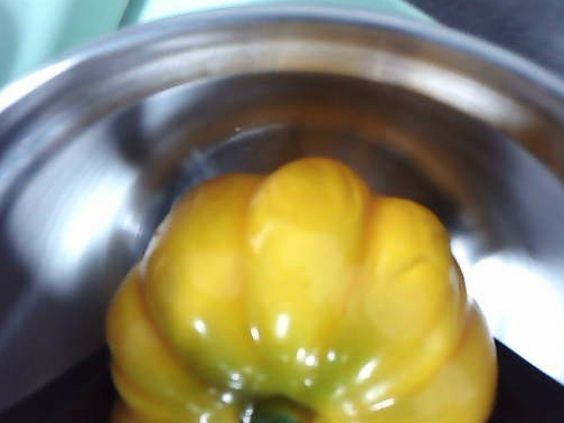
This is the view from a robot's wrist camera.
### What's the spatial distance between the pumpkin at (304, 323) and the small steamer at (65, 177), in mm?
77 mm

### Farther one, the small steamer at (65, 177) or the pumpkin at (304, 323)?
That's the small steamer.

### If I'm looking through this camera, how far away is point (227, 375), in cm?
Roughly 7.4 cm.

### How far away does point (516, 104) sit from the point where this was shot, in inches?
4.5 in, roughly.

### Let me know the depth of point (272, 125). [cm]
Maybe 13.5 cm.

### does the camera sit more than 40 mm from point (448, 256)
Yes

